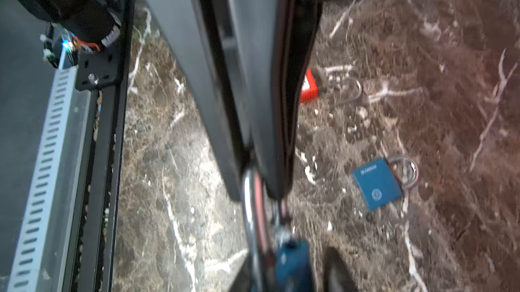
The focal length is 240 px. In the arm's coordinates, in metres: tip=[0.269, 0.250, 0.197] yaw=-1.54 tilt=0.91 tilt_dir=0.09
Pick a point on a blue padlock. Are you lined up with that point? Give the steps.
Blue padlock: at (284, 291)
Where the gripper would land, going straight down: (288, 261)
Offset right in the image ≈ 0.001 m
Offset up in the image ≈ -0.007 m
Image right, in the arm's axes = (cos(yaw), sin(yaw)) = (cos(-1.54), sin(-1.54)) = (0.031, -1.000)
Image up, in the arm's axes = (-sin(yaw), cos(yaw)) = (1.000, 0.031)
Move = offset right × image right + offset up × image up = 0.001 × (0.031, -1.000) + (-0.007) × (1.000, 0.031) = (-0.007, -0.001) m
New position = tip + move = (0.269, 0.250) + (-0.007, -0.001) = (0.262, 0.249) m
Distance to move = √((-0.007)² + (-0.001)²) = 0.007 m
Lined up (within 0.02 m)? 0.007 < 0.02, so yes
